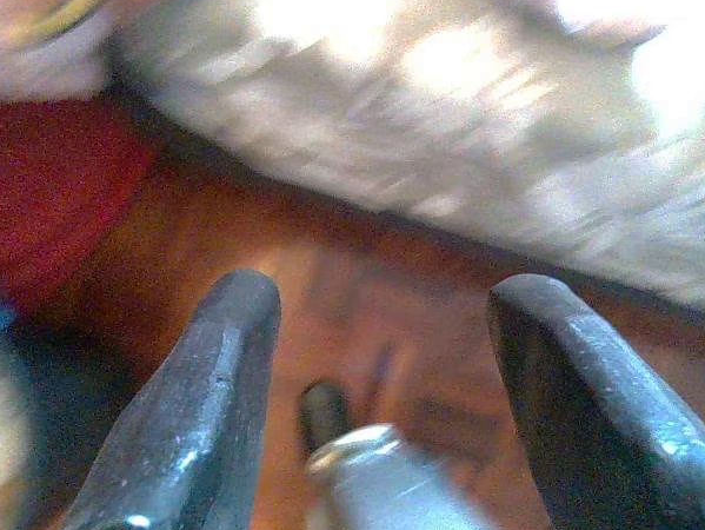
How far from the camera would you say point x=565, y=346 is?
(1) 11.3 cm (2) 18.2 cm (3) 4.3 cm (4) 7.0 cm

4

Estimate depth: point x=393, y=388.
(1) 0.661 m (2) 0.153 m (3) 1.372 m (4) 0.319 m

1

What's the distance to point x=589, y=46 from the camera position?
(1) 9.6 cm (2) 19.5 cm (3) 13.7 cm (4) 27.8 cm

4

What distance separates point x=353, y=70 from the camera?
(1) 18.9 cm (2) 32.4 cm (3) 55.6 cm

2

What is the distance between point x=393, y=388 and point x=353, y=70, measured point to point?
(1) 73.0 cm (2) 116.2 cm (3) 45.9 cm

3

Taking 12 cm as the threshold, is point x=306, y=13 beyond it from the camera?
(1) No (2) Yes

2

